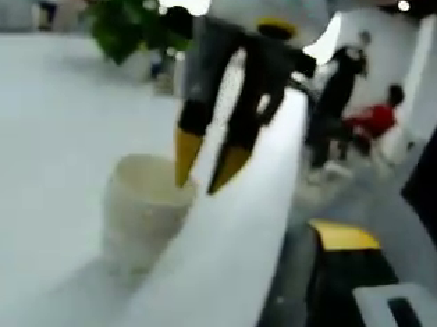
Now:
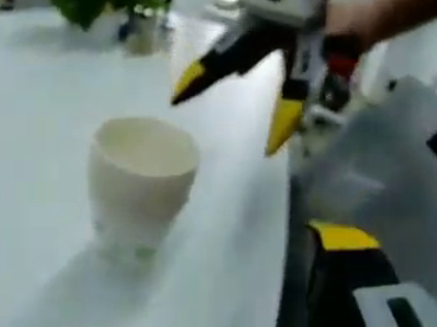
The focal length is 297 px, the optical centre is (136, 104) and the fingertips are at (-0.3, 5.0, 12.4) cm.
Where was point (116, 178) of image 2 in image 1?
[125, 204]
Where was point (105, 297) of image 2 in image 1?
[103, 301]
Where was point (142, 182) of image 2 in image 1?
[147, 210]
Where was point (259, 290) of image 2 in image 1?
[242, 312]
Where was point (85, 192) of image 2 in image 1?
[98, 213]
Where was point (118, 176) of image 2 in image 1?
[129, 203]
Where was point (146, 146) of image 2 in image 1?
[158, 180]
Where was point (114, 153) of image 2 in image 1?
[129, 183]
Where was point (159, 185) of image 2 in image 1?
[159, 213]
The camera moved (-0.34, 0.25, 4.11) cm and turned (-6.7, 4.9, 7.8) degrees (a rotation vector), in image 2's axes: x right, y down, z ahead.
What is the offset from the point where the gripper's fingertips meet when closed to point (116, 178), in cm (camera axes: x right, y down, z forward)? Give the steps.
In image 1: (125, 204)
Lens distortion: too large to triangulate
Depth ≈ 16.9 cm
Right of the camera = (x − centre x) × depth ÷ focal length = (116 − 136) × 16.9 ÷ 297 = -1.1 cm
Down from the camera = (y − centre y) × depth ÷ focal length = (178 − 104) × 16.9 ÷ 297 = 4.2 cm
Offset = (right, down, depth) − fingertips = (-1.1, 4.2, 16.9) − (-0.3, 5.0, 12.4) = (-0.8, -0.8, 4.5) cm
Is that point where the fingertips would close? no
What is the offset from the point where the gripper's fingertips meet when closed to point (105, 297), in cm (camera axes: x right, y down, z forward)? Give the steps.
In image 1: (103, 301)
Lens distortion: too large to triangulate
Depth ≈ 19.4 cm
Right of the camera ≈ -2.4 cm
Down from the camera ≈ 14.9 cm
Offset = (right, down, depth) − fingertips = (-2.4, 14.9, 19.4) − (-0.3, 5.0, 12.4) = (-2.1, 9.9, 7.0) cm
Is that point where the fingertips would close? no
